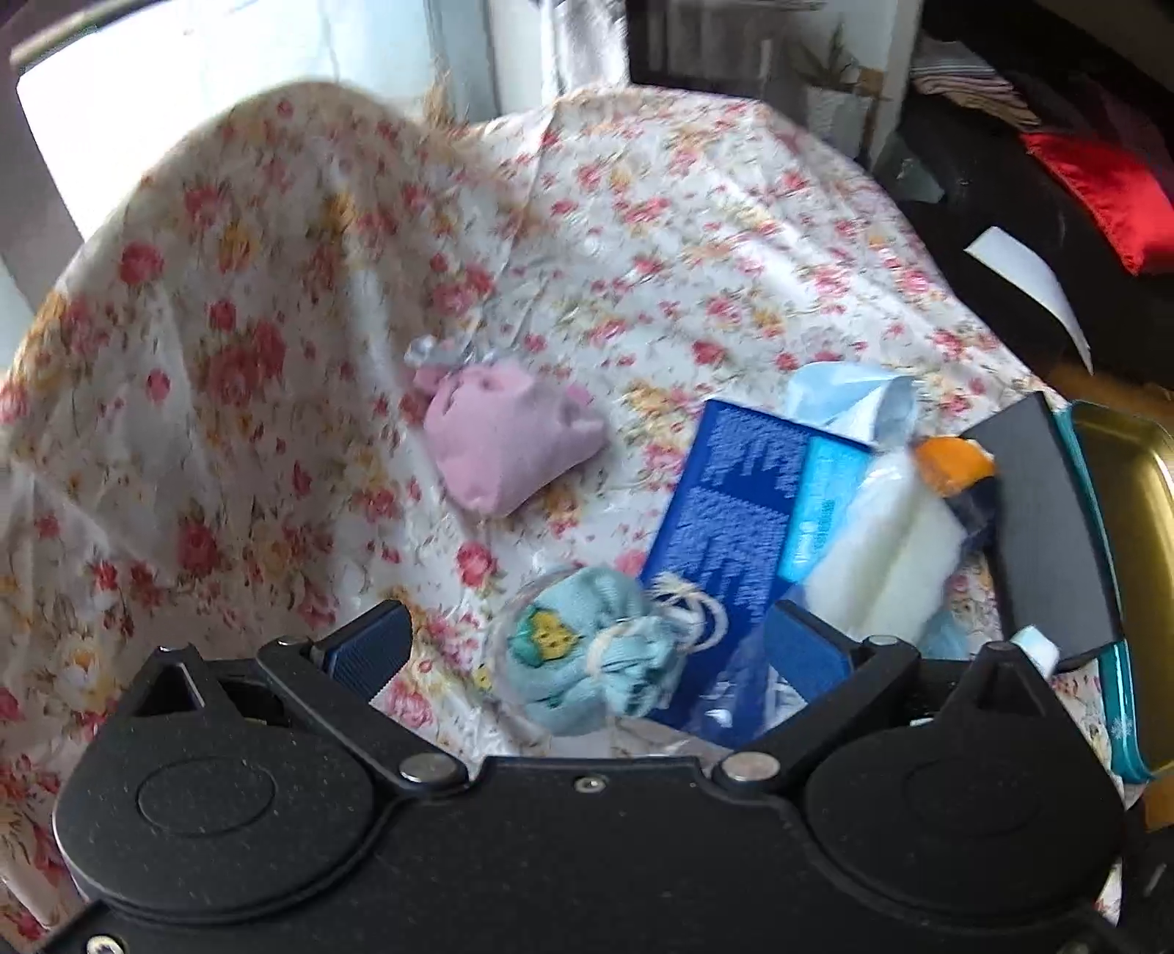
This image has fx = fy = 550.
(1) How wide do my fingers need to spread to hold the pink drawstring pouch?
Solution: ~0.091 m.
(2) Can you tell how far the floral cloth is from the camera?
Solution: ~0.192 m.
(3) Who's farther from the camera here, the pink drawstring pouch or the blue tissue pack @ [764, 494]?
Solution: The pink drawstring pouch.
